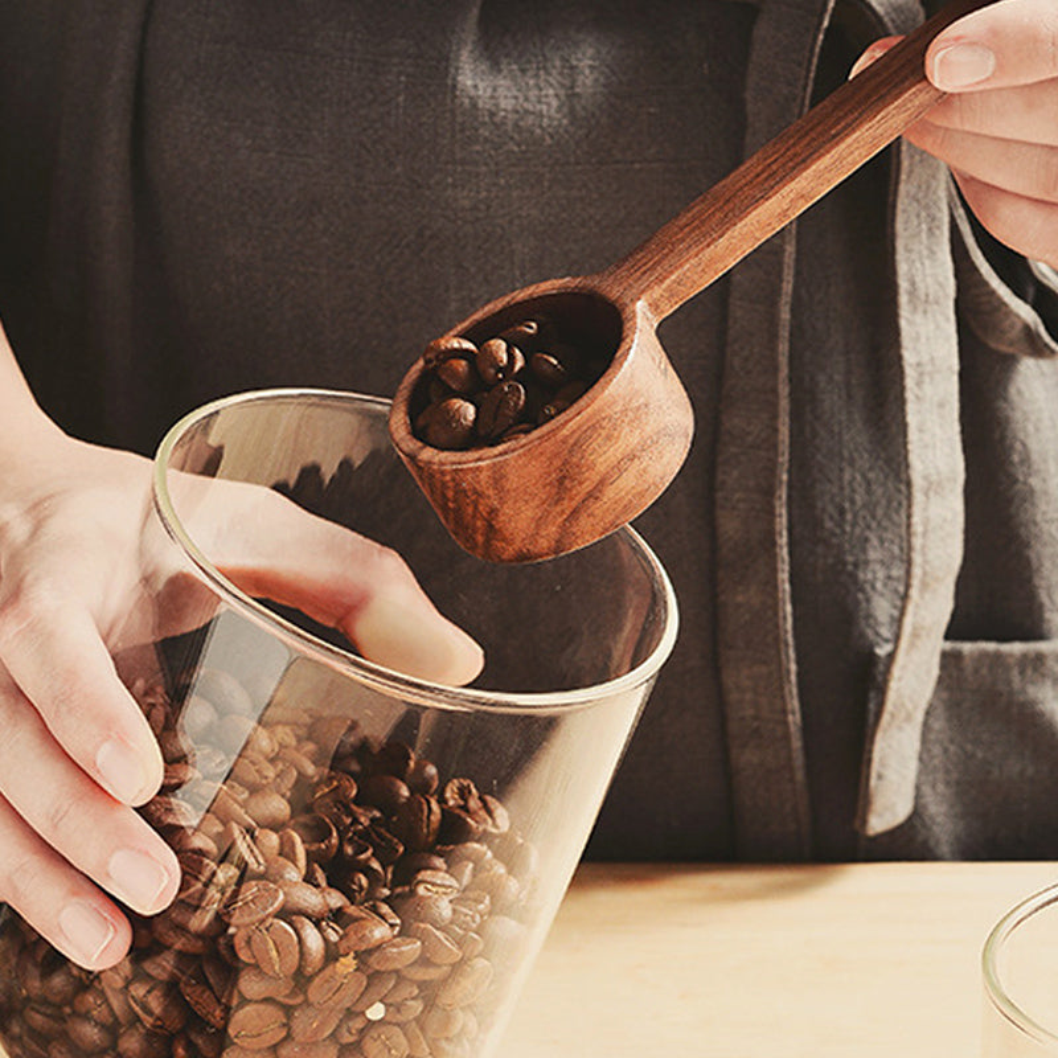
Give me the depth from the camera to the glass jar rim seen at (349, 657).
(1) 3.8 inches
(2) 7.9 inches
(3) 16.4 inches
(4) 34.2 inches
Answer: (3)
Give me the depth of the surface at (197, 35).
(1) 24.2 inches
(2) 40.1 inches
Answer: (1)
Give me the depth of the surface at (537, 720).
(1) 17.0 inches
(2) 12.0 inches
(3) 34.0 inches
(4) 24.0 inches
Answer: (1)
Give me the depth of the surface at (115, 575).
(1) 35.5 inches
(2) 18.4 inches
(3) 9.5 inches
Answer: (2)
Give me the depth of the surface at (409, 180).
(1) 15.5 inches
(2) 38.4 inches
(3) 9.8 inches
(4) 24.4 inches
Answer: (4)
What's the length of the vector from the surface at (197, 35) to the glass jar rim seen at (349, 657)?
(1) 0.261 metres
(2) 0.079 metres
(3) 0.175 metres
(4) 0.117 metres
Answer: (1)
